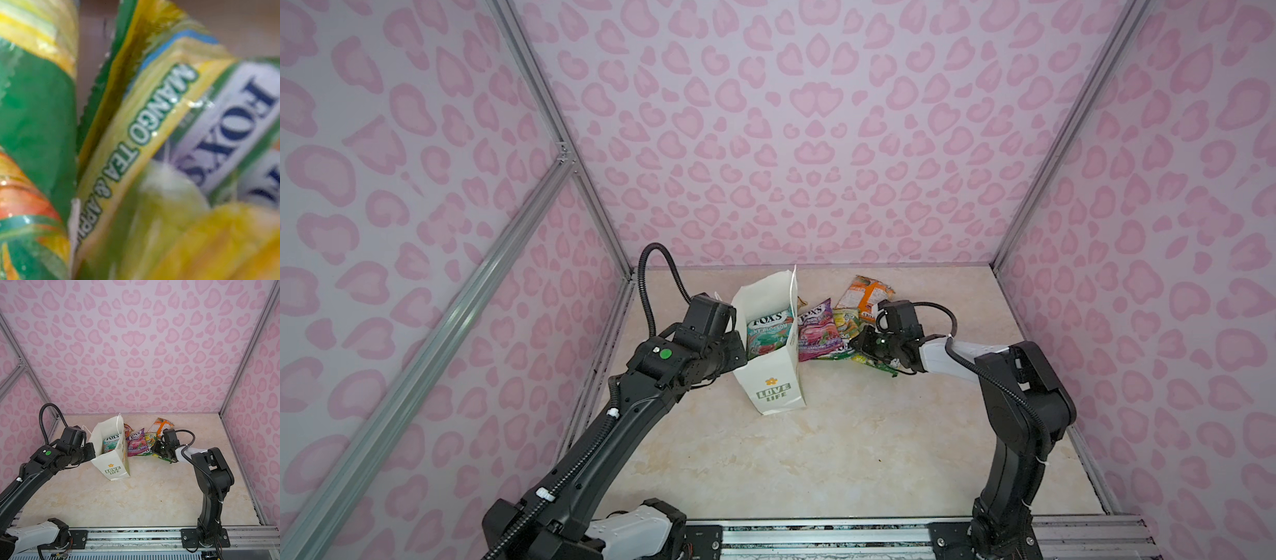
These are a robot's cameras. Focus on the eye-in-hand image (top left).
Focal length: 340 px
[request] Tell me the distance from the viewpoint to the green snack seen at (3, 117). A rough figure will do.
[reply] It's about 67 mm away.
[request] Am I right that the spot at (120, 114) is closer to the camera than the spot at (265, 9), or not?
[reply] Yes.
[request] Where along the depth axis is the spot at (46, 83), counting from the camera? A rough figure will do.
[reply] It's roughly 70 mm from the lens.
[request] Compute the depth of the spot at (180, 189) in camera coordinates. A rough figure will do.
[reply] Its depth is about 87 mm.
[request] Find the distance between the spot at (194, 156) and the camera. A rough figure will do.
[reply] Its depth is about 87 mm.
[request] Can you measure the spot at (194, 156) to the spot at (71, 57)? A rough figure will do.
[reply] Close to 35 mm.
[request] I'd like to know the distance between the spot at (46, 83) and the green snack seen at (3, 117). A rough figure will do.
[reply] Somewhere around 11 mm.
